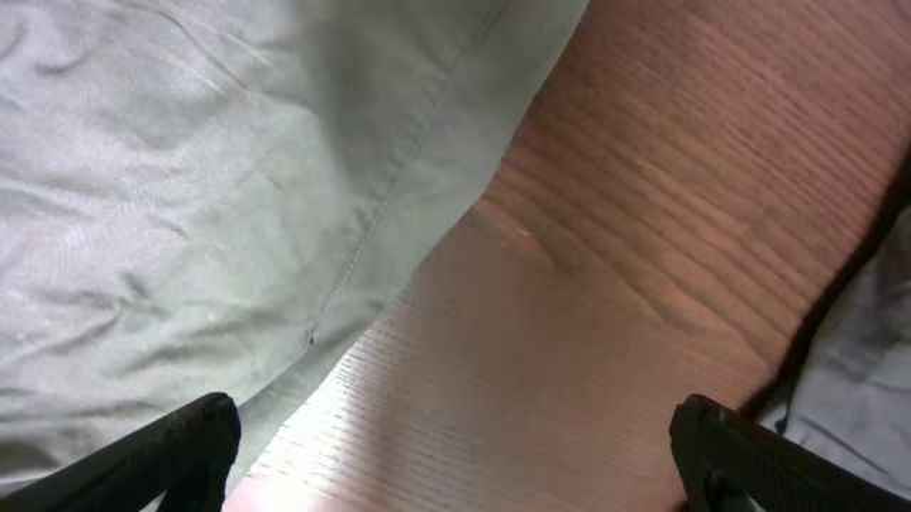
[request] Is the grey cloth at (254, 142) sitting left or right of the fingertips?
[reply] left
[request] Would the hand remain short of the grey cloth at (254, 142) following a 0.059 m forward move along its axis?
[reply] yep
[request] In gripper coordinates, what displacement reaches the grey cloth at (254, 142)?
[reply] 0.076 m left, then 0.034 m up, then 0.103 m forward
